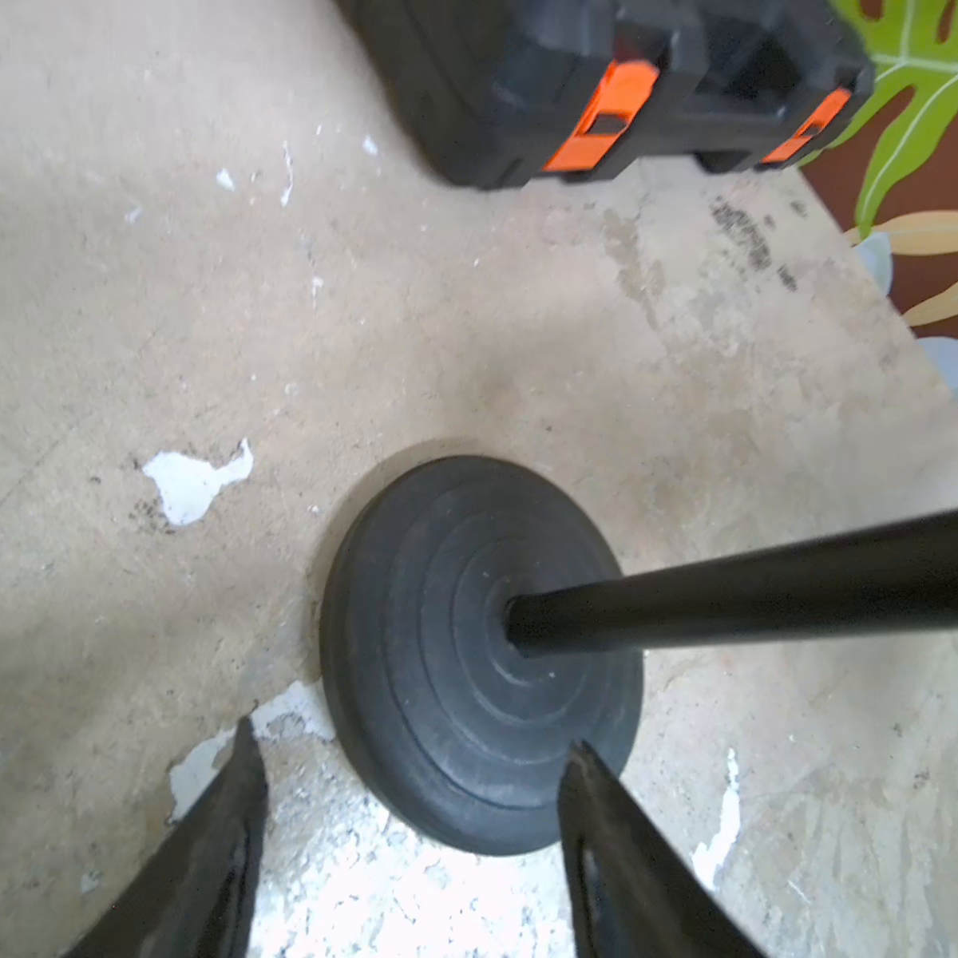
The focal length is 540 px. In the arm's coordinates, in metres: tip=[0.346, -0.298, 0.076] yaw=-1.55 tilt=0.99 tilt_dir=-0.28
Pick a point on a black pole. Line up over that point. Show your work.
Black pole: pixel (821, 583)
Going straight down, the gripper lands at: (328, 766)
Offset right in the picture ≈ 0.047 m
Offset up in the picture ≈ 0.026 m
Picture right, in the arm's axes = (cos(yaw), sin(yaw)) = (cos(-1.55), sin(-1.55)) = (0.021, -1.000)
Picture up, in the arm's axes = (-sin(yaw), cos(yaw)) = (1.000, 0.021)
Move = offset right × picture right + offset up × picture up = 0.047 × (0.021, -1.000) + 0.026 × (1.000, 0.021) = (0.027, -0.046) m
New position = tip + move = (0.346, -0.298) + (0.027, -0.046) = (0.373, -0.344) m
Length of the move = √(0.027² + (-0.046)²) = 0.053 m
Lined up to begin with (within 0.02 m)? 0.053 ≥ 0.02, so no
